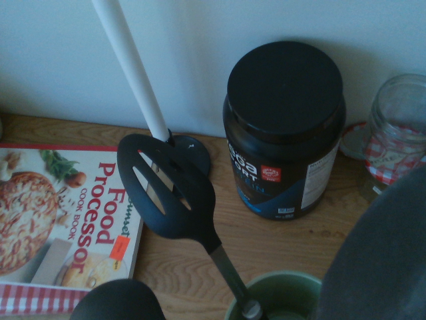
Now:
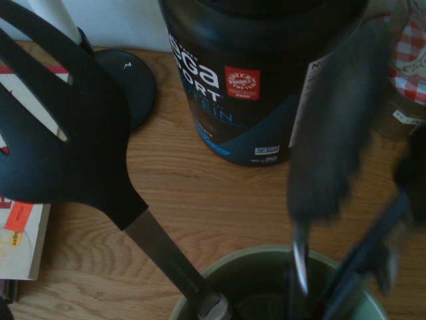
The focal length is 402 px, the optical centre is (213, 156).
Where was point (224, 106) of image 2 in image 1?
[259, 183]
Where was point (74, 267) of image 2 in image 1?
[152, 287]
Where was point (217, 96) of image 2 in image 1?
[255, 178]
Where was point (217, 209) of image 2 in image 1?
[251, 250]
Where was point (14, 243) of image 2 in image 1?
[115, 268]
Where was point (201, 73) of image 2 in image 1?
[246, 166]
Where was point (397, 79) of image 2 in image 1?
[370, 167]
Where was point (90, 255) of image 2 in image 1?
[163, 279]
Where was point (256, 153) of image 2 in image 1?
[279, 211]
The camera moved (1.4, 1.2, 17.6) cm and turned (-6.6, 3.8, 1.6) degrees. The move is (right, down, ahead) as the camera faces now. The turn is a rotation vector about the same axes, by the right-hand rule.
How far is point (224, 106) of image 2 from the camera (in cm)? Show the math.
In image 1: (259, 183)
Lens distortion: small
With the camera's turn undone = (259, 183) rotated by (6.6, -3.8, -1.6) degrees = (232, 136)
Shift in y = 136 − 106 = 30 px
Pixels from centre = 136 − 156 = -20 px
Depth = (focal length × move down − pixels from centre × move ahead) ÷ shift = (402 × 1.2 − (-20) × 17.6) ÷ 30 = (482.4 − (-352)) ÷ 30 = 834.4 ÷ 30 = 27.8 cm
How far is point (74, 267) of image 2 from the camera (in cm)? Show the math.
In image 1: (152, 287)
Lens distortion: small
With the camera's turn undone = (152, 287) rotated by (6.6, -3.8, -1.6) degrees = (130, 241)
Shift in x = 130 − 74 = 56 px
Pixels from centre = 130 − 213 = -83 px
Depth = (focal length × move right − pixels from centre × move ahead) ÷ shift = (402 × 1.4 − (-83) × 17.6) ÷ 56 = (562.8 − (-1460.8)) ÷ 56 = 2023.6 ÷ 56 = 36.1 cm
